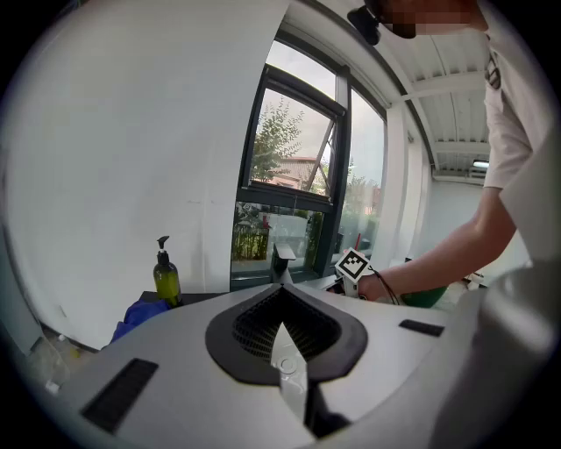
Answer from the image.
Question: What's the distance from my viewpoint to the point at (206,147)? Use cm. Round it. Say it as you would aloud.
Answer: Thirty-five centimetres

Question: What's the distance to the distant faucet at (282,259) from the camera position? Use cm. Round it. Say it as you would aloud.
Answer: Thirty centimetres

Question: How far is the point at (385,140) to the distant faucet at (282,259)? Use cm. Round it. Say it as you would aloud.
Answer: Two hundred twenty-five centimetres

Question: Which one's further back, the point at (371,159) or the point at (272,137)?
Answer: The point at (371,159)

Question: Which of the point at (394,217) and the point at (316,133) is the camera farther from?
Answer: The point at (394,217)

